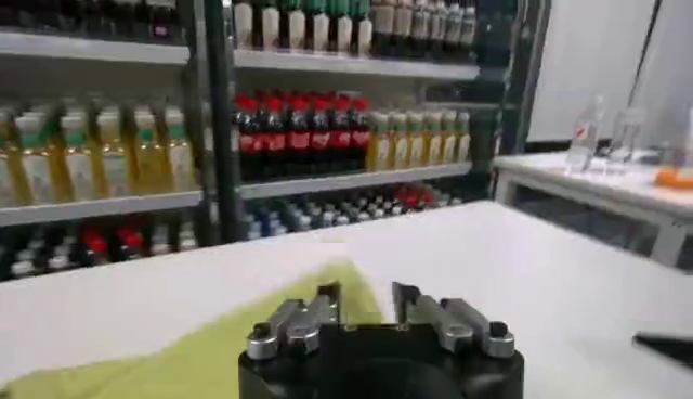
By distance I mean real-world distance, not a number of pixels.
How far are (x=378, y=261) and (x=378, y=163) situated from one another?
760 mm

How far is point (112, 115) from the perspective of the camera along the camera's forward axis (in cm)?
86.6

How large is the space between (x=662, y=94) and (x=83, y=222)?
4015 mm

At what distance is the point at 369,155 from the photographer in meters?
1.223

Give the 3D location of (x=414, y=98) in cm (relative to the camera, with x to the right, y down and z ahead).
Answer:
(30.4, -48.4, 163.0)

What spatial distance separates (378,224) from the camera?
24.77 inches

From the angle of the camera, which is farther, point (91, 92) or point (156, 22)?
point (91, 92)

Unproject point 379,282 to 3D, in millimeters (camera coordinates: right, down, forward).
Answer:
(40, 98, 450)

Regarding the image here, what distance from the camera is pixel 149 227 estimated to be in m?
1.063

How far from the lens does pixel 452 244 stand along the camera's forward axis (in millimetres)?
568

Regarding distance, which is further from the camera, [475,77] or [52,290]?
[475,77]

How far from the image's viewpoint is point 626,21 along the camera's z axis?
279.5cm

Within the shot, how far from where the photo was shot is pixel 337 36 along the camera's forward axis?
1.073m

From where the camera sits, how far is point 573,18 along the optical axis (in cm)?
256.9

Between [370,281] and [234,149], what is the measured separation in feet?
1.896

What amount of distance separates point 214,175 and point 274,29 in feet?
1.449

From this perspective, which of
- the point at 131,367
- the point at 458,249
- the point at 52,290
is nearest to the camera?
the point at 131,367

